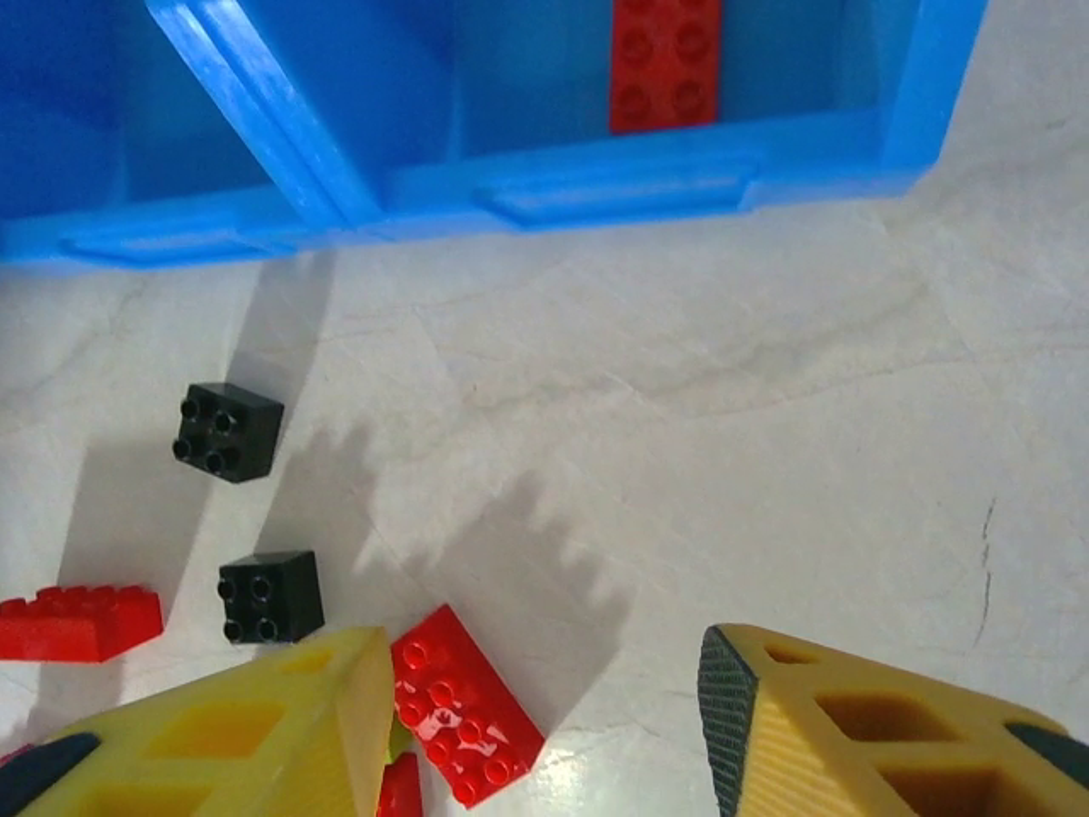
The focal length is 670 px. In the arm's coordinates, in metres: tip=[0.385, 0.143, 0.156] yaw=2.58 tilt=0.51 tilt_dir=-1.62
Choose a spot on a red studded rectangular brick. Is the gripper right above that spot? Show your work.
Red studded rectangular brick: pixel (451, 698)
Going straight down, the gripper lands at: (655, 505)
Offset right in the picture ~ -0.069 m
Offset up in the picture ~ -0.067 m
Picture right, in the arm's axes = (cos(yaw), sin(yaw)) = (cos(2.58), sin(2.58)) = (-0.846, 0.533)
Picture up, in the arm's axes = (-sin(yaw), cos(yaw)) = (-0.533, -0.846)
Move = offset right * picture right + offset up * picture up = -0.069 * (-0.846, 0.533) + (-0.067) * (-0.533, -0.846) = (0.094, 0.020) m
Goal = tip + move = (0.385, 0.143) + (0.094, 0.020) = (0.479, 0.163) m
Distance to move = sqrt(0.094**2 + 0.020**2) = 0.096 m
Lined up (within 0.02 m)? 0.096 >= 0.02, so no
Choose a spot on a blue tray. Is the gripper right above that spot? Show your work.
Blue tray: pixel (364, 119)
Going straight down, the gripper lands at: (655, 505)
Offset right in the picture ~ -0.070 m
Offset up in the picture ~ 0.113 m
Picture right, in the arm's axes = (cos(yaw), sin(yaw)) = (cos(2.58), sin(2.58)) = (-0.846, 0.533)
Picture up, in the arm's axes = (-sin(yaw), cos(yaw)) = (-0.533, -0.846)
Move = offset right * picture right + offset up * picture up = -0.070 * (-0.846, 0.533) + 0.113 * (-0.533, -0.846) = (-0.001, -0.133) m
Goal = tip + move = (0.385, 0.143) + (-0.001, -0.133) = (0.384, 0.010) m
Distance to move = sqrt((-0.001)**2 + (-0.133)**2) = 0.133 m
Lined up (within 0.02 m)? 0.133 >= 0.02, so no
